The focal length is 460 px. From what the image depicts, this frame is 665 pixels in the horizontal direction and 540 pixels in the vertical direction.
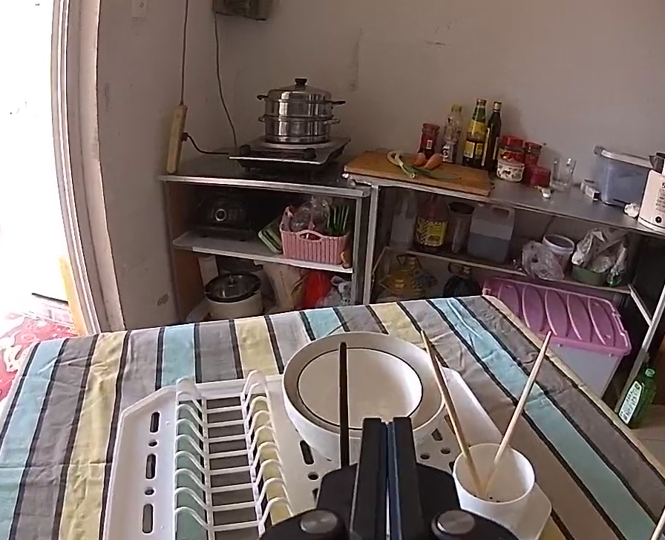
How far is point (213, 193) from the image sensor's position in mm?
1652

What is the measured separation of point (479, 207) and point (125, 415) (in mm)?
1424

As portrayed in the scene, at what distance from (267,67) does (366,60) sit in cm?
40.2

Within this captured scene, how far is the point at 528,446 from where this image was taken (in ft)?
1.433

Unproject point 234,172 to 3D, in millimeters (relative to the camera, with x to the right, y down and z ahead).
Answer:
(-332, -328, 1485)

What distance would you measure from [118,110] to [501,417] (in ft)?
4.315

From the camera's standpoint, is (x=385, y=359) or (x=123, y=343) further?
(x=123, y=343)

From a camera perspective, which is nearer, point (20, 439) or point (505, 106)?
point (20, 439)

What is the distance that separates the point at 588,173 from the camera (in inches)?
60.14

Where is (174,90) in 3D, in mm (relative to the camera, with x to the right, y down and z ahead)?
(-562, -629, 1439)

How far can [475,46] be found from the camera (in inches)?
59.07

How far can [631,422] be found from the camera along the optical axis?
133.5cm

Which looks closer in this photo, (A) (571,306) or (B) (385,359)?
(B) (385,359)

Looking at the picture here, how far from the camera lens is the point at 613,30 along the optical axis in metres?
1.298

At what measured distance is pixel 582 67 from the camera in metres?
1.397

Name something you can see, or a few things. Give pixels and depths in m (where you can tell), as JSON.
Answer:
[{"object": "purple-lidded bin", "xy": [565, 319], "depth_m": 1.410}, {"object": "striped tablecloth", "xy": [47, 431], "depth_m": 0.428}, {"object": "dark chopstick", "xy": [344, 387]}, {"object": "white dish rack", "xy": [151, 462], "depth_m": 0.401}, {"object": "white cup", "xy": [495, 488], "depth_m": 0.339}]

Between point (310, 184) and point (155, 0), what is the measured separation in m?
0.823

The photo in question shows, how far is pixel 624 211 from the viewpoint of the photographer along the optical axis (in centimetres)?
128.1
